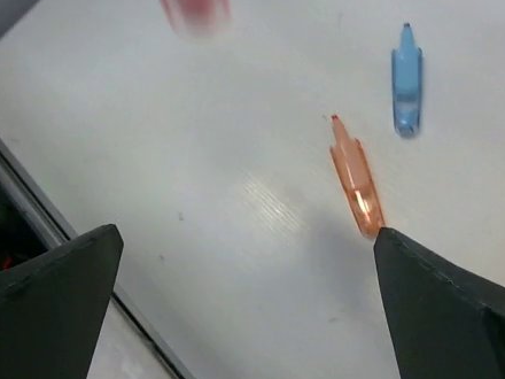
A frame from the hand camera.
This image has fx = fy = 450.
A grasp on the tiny blue-capped bottle requires a jaw opening of about 2.4 cm.
The range from the camera to the tiny blue-capped bottle is 39.7 cm.
